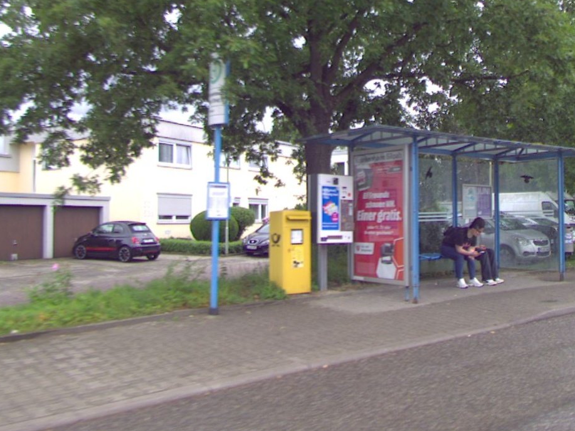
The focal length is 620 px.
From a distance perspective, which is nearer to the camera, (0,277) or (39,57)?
(39,57)

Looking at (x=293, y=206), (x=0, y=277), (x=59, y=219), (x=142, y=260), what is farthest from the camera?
(x=59, y=219)

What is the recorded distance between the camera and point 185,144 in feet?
104

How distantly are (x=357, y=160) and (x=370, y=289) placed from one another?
6.62ft

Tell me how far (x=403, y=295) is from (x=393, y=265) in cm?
47

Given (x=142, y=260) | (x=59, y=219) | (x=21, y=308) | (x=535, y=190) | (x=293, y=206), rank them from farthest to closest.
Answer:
(x=535, y=190) → (x=59, y=219) → (x=142, y=260) → (x=293, y=206) → (x=21, y=308)

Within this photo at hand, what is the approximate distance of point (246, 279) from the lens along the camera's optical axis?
983 cm

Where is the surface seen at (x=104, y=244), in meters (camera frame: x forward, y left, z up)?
(24.16, 6.88, -1.02)

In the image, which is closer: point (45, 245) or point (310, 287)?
point (310, 287)

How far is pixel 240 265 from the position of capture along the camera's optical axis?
11.4 meters

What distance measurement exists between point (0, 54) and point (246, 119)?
7173 millimetres

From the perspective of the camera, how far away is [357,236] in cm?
991

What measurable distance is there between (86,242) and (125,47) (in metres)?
16.7

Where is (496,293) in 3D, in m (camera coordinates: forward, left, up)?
(9.22, -3.16, -1.13)

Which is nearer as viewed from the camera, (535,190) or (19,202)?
(19,202)

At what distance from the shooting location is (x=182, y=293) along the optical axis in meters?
8.35

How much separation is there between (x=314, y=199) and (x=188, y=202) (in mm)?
22932

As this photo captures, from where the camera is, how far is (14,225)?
23843 mm

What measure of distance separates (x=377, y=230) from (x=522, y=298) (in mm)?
2318

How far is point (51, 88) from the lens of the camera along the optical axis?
1096 centimetres

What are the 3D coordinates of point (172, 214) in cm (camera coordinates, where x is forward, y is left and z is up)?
(3102, 557, 7)

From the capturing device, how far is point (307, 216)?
368 inches

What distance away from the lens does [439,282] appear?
10.6m
